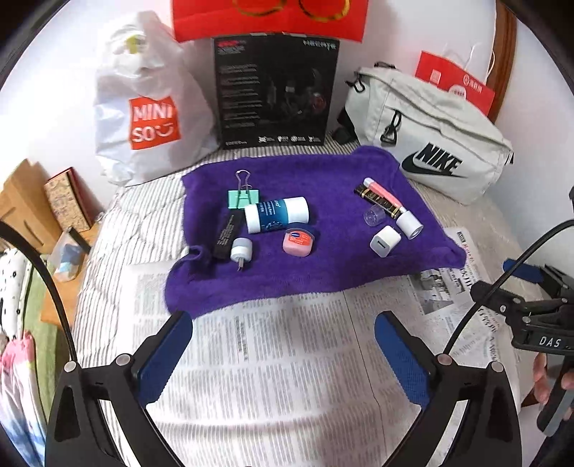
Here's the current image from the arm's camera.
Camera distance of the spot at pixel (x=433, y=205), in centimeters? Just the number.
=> 34.3
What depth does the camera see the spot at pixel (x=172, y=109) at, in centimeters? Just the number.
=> 23.6
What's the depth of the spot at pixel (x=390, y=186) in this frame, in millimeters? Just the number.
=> 342
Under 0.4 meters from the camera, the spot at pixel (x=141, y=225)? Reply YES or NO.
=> YES.
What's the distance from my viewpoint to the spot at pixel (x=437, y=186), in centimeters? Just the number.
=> 35.3
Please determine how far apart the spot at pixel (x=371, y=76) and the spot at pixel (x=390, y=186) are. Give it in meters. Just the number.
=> 0.217
